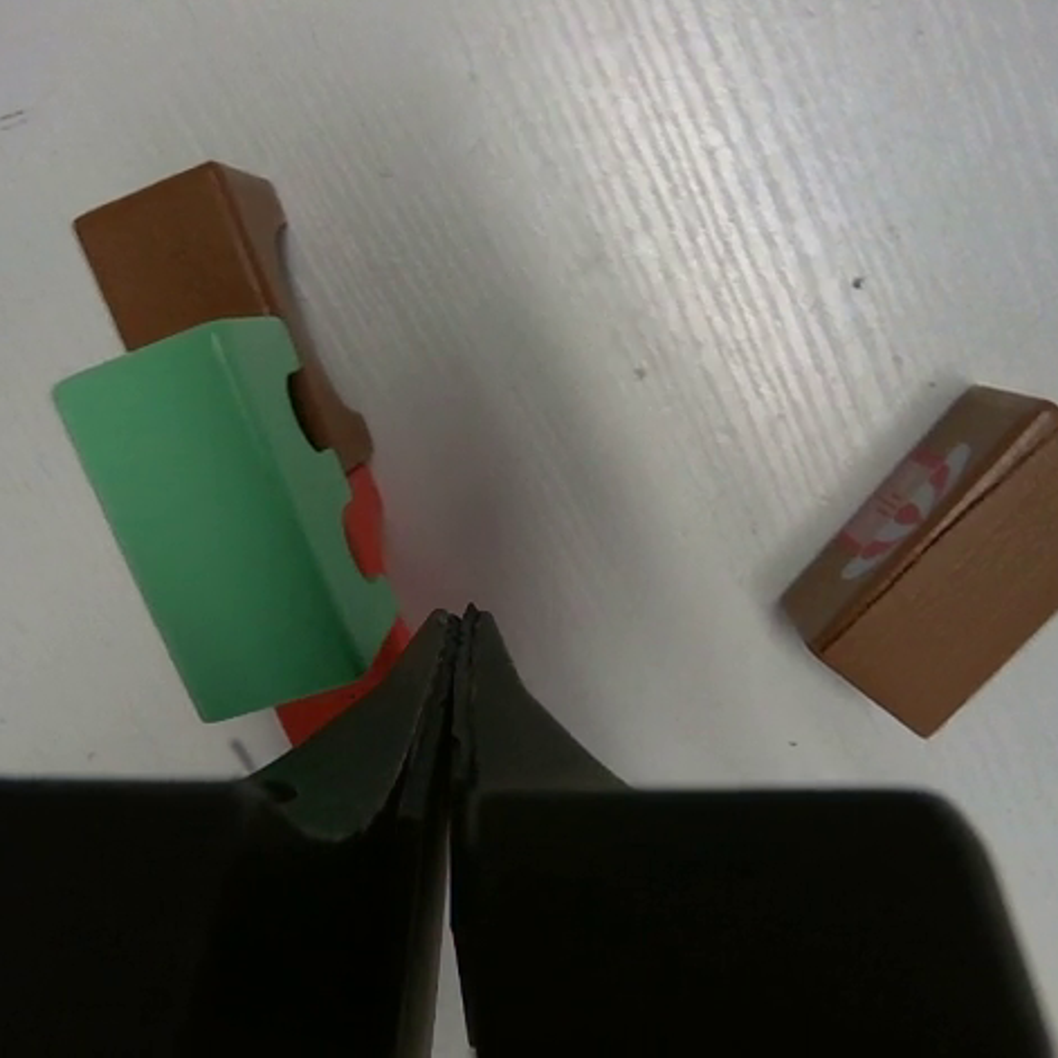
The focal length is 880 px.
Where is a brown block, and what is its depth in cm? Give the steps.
Pixel: (1009, 506)
Endpoints: (887, 481), (1042, 621)
Size in pixels = sqrt((1042 - 887)^2 + (621 - 481)^2) = 209 px
Actual size ≈ 3.8 cm
Depth = focal length * actual size / size in pixels = 880 * 3.8 / 209 = 16.0 cm
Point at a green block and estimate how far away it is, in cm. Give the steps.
Pixel: (216, 495)
Endpoints: (161, 343), (303, 695)
Size in pixels = sqrt((303 - 161)^2 + (695 - 343)^2) = 380 px
Actual size ≈ 5.7 cm
Depth = focal length * actual size / size in pixels = 880 * 5.7 / 380 = 13.2 cm
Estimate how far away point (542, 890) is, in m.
0.03
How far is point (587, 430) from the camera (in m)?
0.18
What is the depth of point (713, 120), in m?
0.17
